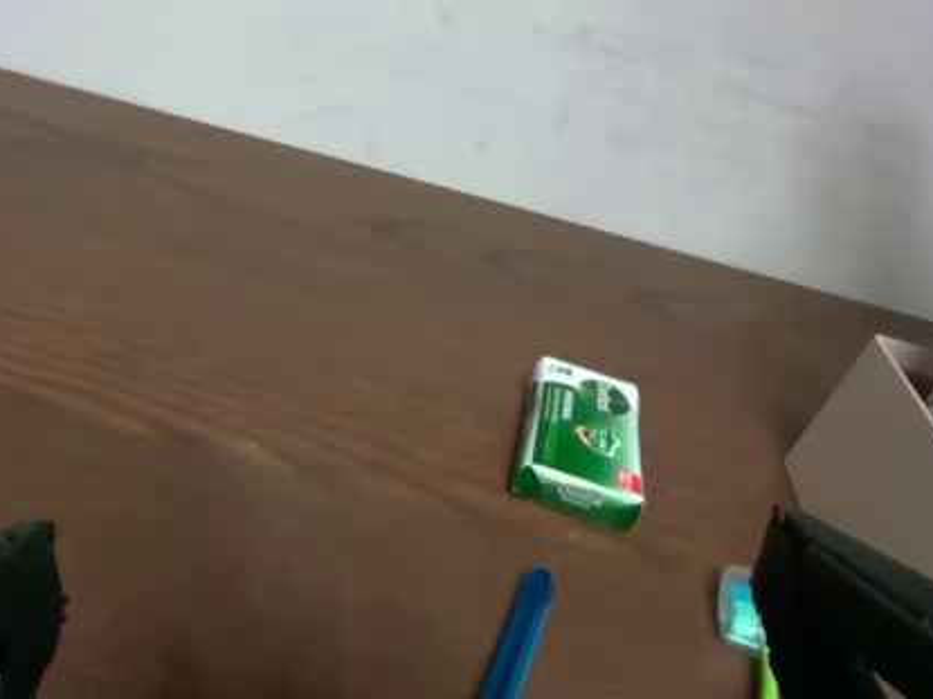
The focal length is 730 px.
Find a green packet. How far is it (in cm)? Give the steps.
Position in the image: (576, 466)
Edge pixels: (524, 423), (639, 462)
Size in the image = sqrt((639 - 524)^2 + (462 - 423)^2) = 121 px
Physical size ≈ 5.6 cm
Depth = focal length * physical size / size in the image = 730 * 5.6 / 121 = 33.8 cm
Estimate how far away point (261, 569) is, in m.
0.278
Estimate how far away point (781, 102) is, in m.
0.553
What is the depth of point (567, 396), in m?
0.368
